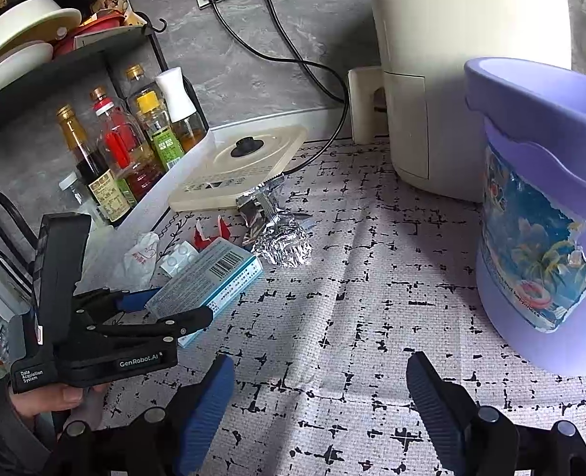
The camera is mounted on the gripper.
**Is pixel (x=458, y=91) less than 30cm out from the lens? Write 1 for yes and 0 for no.**
1

**50cm: is pixel (x=196, y=364) farther than that from the camera? Write 1 for yes and 0 for no.**
0

**What's the distance from my viewpoint to pixel (x=543, y=375)?**
about 13.0cm

